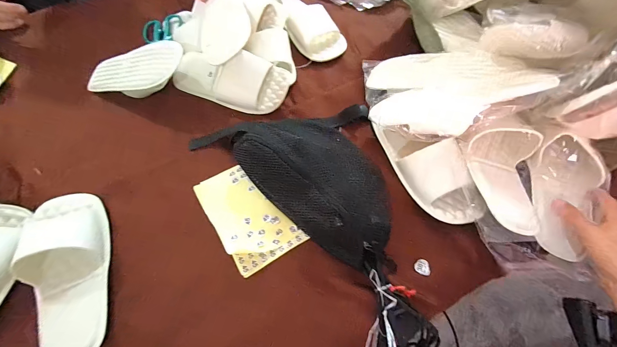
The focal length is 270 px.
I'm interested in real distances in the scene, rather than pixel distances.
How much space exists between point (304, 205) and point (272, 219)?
0.177 feet

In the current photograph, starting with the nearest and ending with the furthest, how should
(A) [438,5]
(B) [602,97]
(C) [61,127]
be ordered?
1. (B) [602,97]
2. (C) [61,127]
3. (A) [438,5]

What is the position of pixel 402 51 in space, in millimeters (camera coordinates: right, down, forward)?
(207, -270, 599)

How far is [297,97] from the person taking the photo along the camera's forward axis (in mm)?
530

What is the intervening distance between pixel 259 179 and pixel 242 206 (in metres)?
0.049

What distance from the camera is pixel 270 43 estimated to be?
0.539m

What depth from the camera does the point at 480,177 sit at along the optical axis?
1.271ft

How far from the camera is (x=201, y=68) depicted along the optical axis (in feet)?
1.710

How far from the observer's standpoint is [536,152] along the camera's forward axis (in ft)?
1.360

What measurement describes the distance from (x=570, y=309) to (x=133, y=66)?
30.49 inches

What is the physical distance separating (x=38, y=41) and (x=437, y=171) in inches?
33.46

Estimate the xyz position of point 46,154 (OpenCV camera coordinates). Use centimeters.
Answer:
(-44.2, -3.2, 45.9)

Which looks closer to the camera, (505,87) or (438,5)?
(505,87)

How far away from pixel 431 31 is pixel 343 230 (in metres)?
0.450

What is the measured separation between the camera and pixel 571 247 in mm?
383

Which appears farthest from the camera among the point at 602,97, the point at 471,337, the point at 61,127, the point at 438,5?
the point at 471,337

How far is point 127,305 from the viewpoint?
1.145 ft

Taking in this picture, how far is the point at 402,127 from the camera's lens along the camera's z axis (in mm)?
398

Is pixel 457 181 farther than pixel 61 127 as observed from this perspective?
No

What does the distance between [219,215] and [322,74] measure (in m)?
0.351

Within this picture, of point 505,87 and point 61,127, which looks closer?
point 505,87

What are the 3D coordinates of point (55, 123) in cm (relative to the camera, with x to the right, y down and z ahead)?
(-47.1, -9.4, 50.7)

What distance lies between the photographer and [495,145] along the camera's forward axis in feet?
1.445
